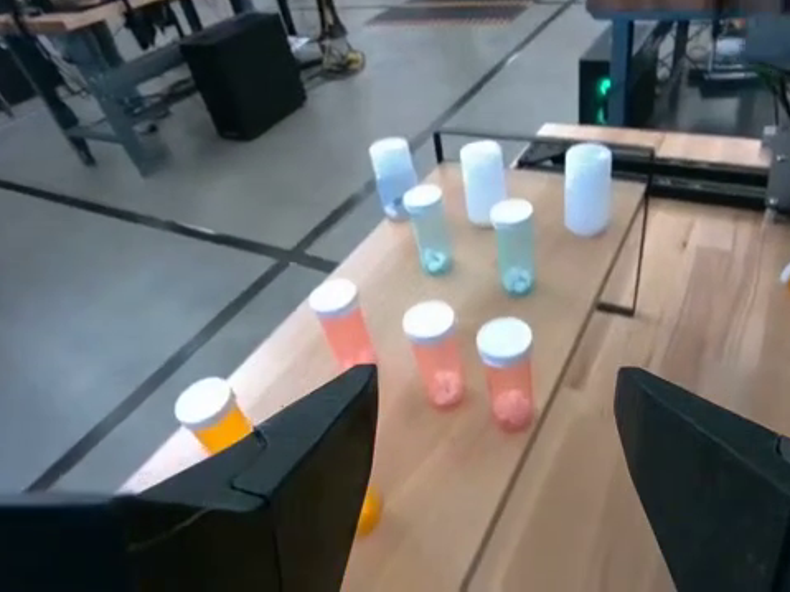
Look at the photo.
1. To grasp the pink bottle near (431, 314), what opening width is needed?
2.3 centimetres
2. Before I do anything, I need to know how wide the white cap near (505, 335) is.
2.5 centimetres
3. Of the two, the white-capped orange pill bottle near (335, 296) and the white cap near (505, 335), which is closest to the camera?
the white cap
